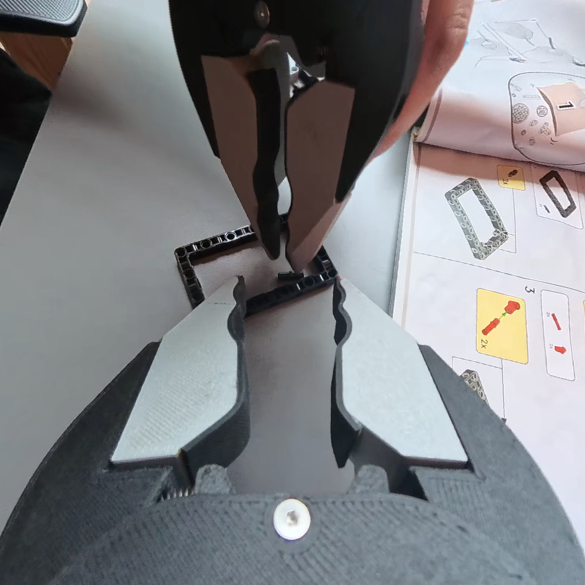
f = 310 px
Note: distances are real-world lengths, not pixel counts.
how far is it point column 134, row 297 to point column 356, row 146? approx 147 millimeters
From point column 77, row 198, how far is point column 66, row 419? Roughly 142 millimeters.
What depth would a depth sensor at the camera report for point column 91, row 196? 209 millimeters from the camera.
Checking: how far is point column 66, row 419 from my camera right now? The camera is 151 millimeters from point column 66, row 419.
